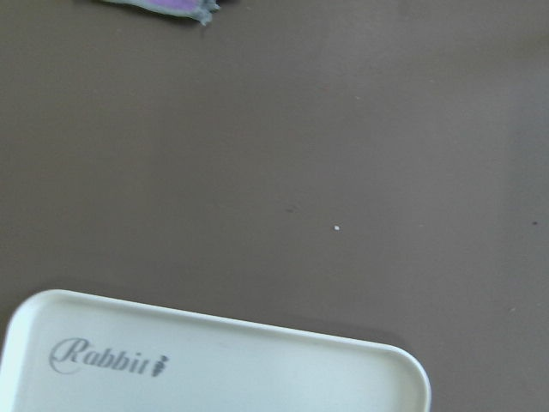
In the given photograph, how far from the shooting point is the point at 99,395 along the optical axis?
0.948 ft

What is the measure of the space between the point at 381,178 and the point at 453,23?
137 mm

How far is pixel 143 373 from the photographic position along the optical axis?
290 millimetres

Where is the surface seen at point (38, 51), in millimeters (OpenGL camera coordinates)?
(-187, 120, -311)

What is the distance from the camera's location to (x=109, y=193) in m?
0.30

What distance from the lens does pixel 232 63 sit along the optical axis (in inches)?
12.23

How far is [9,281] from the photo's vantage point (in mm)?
297

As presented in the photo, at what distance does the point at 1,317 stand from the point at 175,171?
0.17 meters

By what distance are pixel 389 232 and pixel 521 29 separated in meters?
0.19

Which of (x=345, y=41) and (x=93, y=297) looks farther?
(x=345, y=41)

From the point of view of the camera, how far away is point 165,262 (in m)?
0.30

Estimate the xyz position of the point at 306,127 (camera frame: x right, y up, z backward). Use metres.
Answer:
(0.024, 0.060, -0.307)

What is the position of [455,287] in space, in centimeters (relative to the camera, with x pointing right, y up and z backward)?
(13.5, -6.2, -29.7)

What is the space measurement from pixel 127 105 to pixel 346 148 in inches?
6.80

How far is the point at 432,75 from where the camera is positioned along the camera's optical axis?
0.31 m

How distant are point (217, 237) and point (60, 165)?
133 millimetres

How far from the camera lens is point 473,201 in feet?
0.99

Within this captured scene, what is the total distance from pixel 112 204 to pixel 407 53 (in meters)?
0.26

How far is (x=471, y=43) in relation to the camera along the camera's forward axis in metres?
0.31
